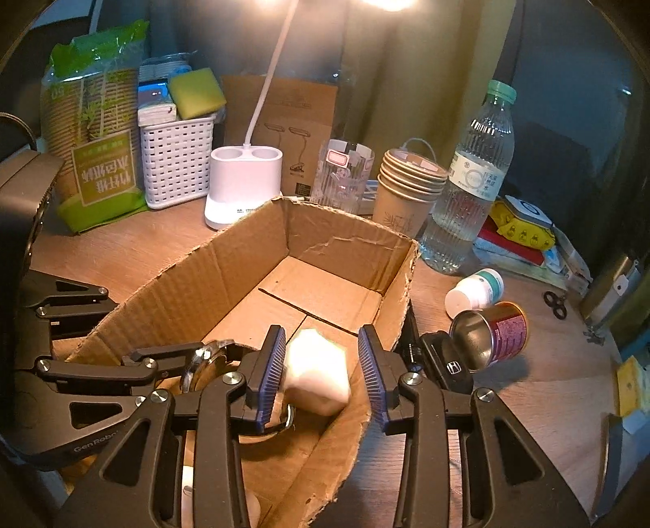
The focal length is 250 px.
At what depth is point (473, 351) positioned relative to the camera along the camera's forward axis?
0.173 metres

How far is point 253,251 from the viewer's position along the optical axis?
201mm

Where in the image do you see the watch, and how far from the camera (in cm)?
(211, 358), 12.4 cm

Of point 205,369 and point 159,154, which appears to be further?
point 159,154

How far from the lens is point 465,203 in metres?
0.227

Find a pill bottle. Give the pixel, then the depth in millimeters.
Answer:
(475,288), 211 millimeters

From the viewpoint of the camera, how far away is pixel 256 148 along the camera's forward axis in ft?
0.953

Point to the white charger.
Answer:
[317,370]

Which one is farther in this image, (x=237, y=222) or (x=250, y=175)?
(x=250, y=175)

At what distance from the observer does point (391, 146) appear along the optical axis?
373mm

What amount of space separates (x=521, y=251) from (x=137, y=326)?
490mm

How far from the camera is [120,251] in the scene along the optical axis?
0.702ft

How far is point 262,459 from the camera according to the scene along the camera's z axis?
0.372 feet

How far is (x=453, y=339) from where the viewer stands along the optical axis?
0.198 metres

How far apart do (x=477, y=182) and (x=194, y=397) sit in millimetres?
274

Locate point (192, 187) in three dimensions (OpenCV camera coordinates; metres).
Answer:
(-0.173, -0.105, 0.295)

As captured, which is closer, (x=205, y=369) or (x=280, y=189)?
(x=205, y=369)

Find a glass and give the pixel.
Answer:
(345, 175)

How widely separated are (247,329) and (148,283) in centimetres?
8.8

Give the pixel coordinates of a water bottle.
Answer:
(467,195)

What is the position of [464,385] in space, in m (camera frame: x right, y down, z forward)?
(0.112, 0.094, 0.157)

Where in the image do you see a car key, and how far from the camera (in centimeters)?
(443, 362), 17.2 centimeters

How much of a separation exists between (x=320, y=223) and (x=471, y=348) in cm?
17.2
